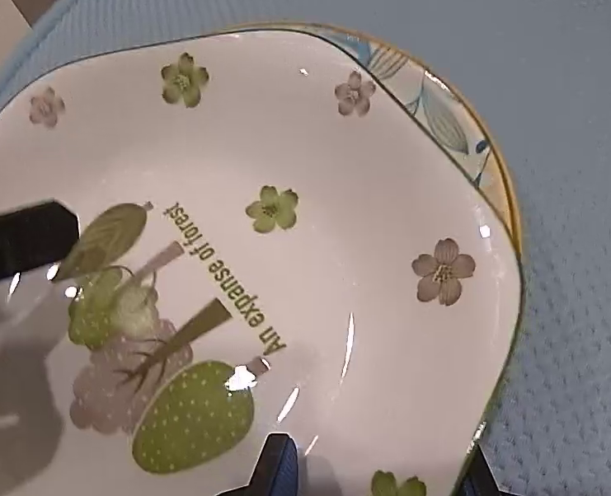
Input: How far away from the viewer does the held plate at pixel (x=226, y=315) sit? Give it in inches. Return JSON.
Output: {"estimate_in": 5.8}
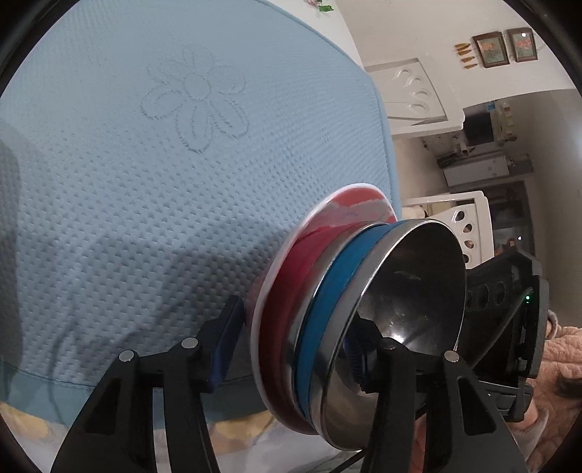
Input: How far away from the viewer does the blue-sided bowl at pixel (x=327, y=291) sit? Give it in inches. Return JSON.
Output: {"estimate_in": 2.9}
